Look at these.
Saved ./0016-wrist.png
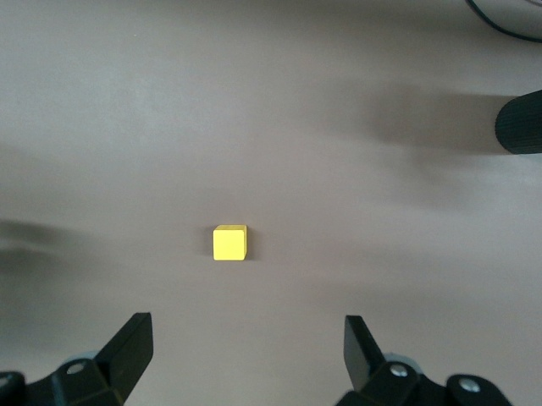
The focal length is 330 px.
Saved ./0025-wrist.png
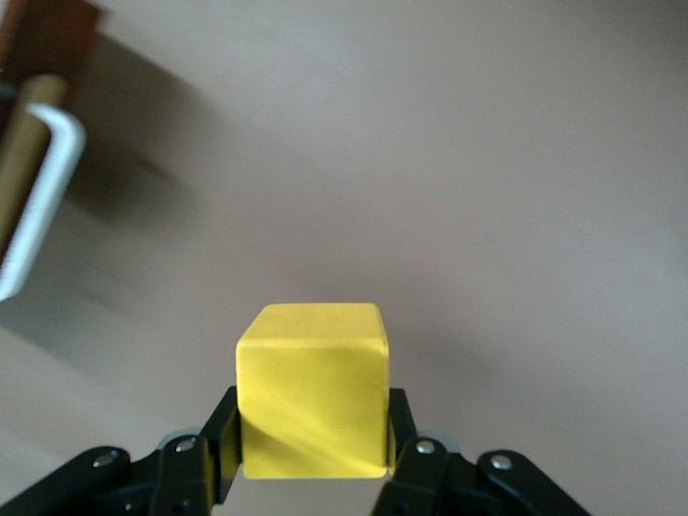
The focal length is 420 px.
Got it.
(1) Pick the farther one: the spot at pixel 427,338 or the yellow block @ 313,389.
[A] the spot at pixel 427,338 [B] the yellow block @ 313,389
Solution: [A] the spot at pixel 427,338
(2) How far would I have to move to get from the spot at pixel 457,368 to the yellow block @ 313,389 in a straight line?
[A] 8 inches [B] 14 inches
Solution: [B] 14 inches
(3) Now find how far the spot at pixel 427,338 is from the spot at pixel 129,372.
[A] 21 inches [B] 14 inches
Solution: [B] 14 inches
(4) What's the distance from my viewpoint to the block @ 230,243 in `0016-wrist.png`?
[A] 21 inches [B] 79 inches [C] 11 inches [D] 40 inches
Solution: [A] 21 inches
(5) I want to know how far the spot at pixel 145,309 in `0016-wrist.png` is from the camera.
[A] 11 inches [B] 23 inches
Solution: [B] 23 inches
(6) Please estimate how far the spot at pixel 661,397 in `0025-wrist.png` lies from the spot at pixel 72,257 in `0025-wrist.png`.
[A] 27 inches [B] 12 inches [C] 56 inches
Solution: [A] 27 inches
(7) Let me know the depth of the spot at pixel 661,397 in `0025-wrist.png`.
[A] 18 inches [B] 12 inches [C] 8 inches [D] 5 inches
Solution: [A] 18 inches
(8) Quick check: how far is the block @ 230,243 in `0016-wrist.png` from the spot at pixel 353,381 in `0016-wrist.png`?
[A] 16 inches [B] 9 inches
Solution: [A] 16 inches
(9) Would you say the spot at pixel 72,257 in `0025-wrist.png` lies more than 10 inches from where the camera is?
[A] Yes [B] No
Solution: [A] Yes
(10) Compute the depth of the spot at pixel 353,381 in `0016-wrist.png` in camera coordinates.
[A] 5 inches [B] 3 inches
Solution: [A] 5 inches
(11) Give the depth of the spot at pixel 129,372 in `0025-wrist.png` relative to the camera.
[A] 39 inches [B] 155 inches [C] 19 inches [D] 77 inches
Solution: [C] 19 inches
